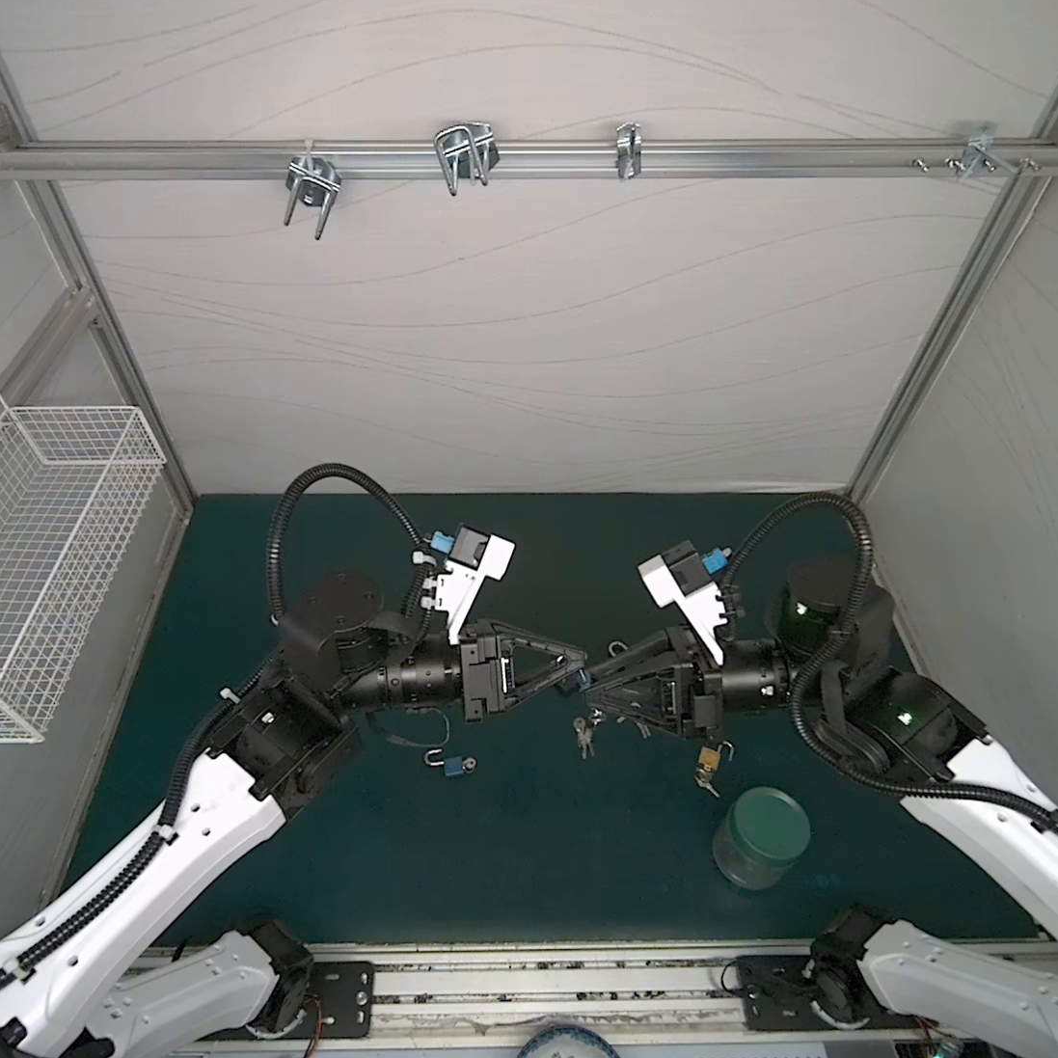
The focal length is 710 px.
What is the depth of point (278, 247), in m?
0.917
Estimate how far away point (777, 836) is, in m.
0.766
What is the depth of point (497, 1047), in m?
0.733
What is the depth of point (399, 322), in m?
1.004
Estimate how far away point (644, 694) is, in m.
0.601
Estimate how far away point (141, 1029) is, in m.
0.495
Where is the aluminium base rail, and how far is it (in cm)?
(579, 990), 77.1 cm
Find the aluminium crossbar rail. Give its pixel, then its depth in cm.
(943, 154), 81.3 cm
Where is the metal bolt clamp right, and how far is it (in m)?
(980, 151), 0.784 m
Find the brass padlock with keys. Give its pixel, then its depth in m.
(709, 762), 0.926 m
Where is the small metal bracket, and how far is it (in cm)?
(629, 158), 79.5 cm
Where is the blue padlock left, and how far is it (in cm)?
(454, 767), 91.7 cm
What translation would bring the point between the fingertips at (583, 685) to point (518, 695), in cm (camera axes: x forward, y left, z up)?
-3.6, 5.5, -0.2
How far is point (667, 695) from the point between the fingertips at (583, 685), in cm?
7.0
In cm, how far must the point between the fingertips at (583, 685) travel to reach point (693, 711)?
9.1
